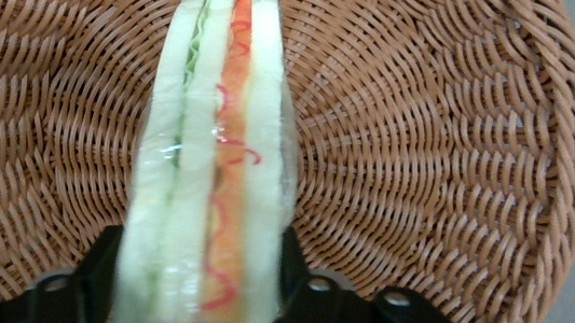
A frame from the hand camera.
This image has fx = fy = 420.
- How far must I translate sideways so my jaws align with the sandwich at x=209, y=202?
- right: 0.5cm
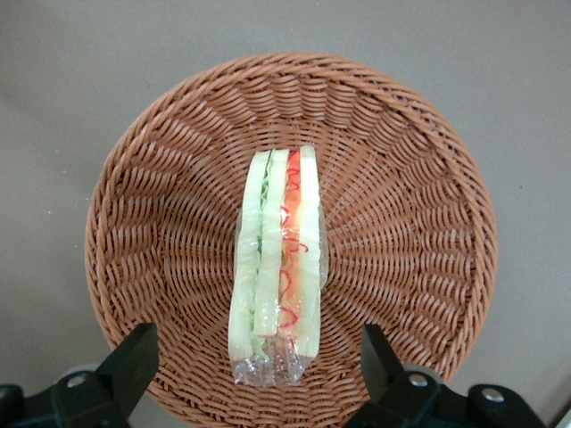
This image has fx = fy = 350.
- How far must I translate sideways so my jaws align with the basket at x=161, y=232?
1) left: 9.3cm
2) right: 9.3cm
- 1) left: 9.3cm
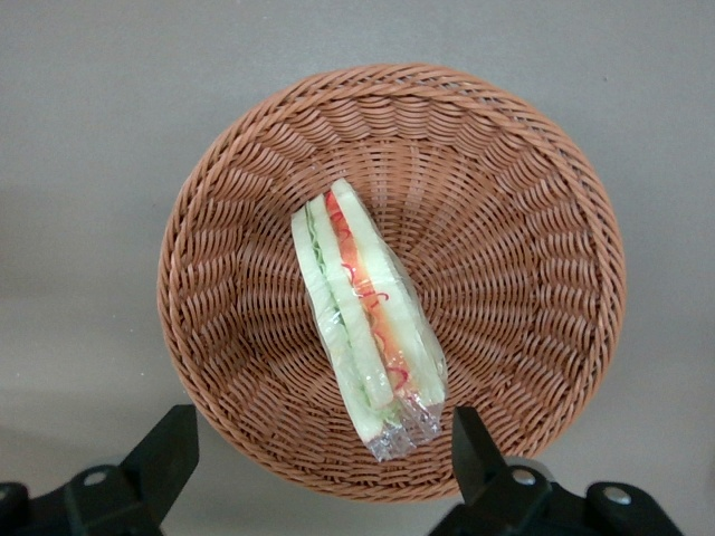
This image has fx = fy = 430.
- How far must I translate sideways so my jaws align with the sandwich at x=363, y=318?
- right: 1.4cm
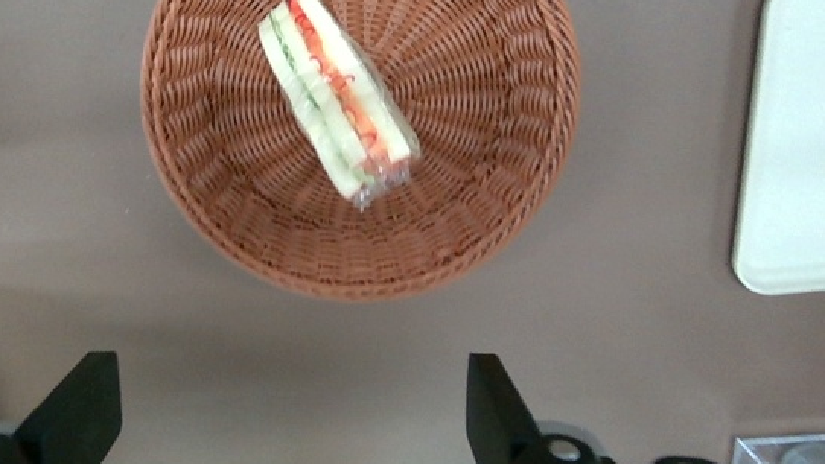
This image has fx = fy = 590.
- How far must I translate sideways so my jaws align with the sandwich at x=338, y=96?
- right: 1.1cm
